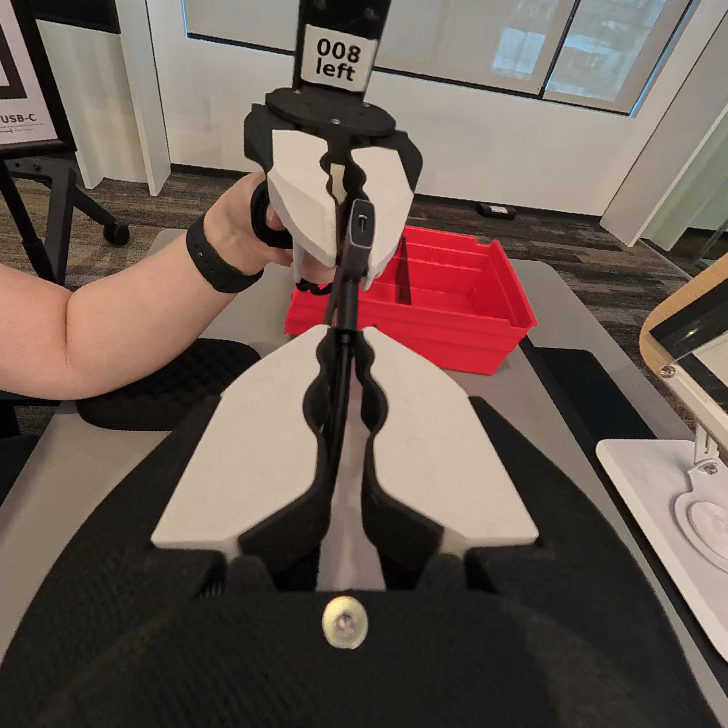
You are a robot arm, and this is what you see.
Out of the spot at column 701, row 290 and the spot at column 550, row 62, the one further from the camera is the spot at column 550, row 62.
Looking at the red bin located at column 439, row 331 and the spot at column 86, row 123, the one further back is the spot at column 86, row 123.
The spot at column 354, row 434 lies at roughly 0.43 metres from the camera.
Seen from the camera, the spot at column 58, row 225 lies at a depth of 1.26 metres.
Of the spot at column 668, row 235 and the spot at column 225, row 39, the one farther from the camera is the spot at column 668, row 235.
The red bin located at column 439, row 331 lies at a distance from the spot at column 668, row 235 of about 3.55 metres.
